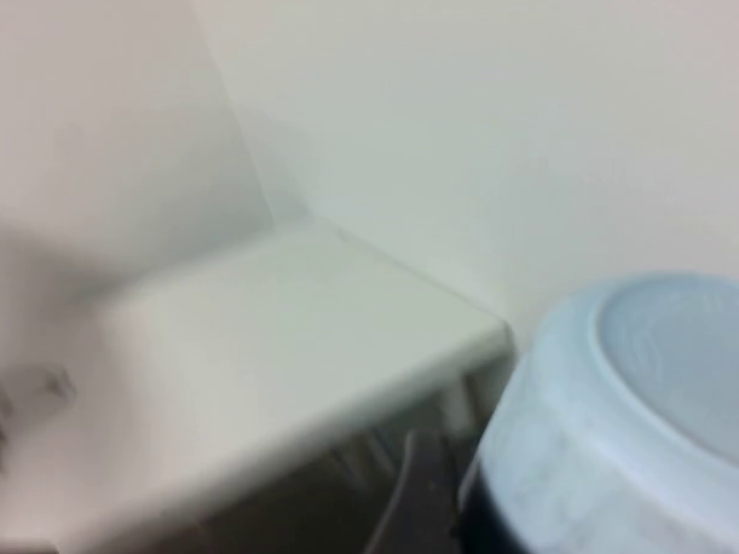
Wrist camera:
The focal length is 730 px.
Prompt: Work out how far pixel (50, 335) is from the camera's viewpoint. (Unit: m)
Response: 0.979 m

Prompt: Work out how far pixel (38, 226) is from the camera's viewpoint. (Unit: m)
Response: 1.045 m

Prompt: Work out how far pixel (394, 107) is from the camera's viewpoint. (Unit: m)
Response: 0.701 m

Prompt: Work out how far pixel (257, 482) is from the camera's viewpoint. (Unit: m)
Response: 0.672 m

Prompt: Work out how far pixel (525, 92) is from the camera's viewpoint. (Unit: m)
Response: 0.534 m

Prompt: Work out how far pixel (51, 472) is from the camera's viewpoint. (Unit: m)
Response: 0.707 m

